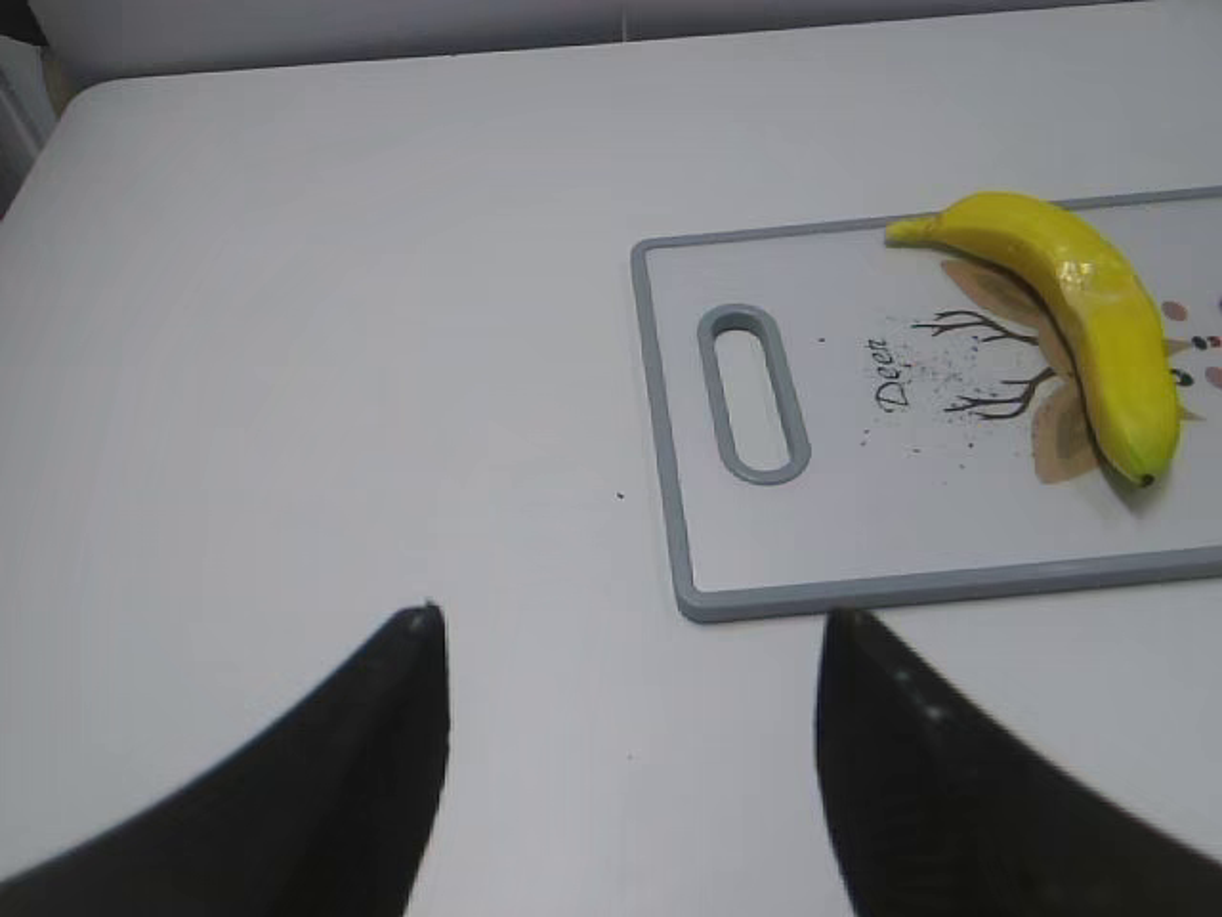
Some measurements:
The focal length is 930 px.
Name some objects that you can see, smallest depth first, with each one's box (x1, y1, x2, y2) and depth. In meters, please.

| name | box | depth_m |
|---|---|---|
| gray cutting board | [632, 189, 1222, 623] | 0.414 |
| yellow banana | [886, 193, 1180, 485] | 0.417 |

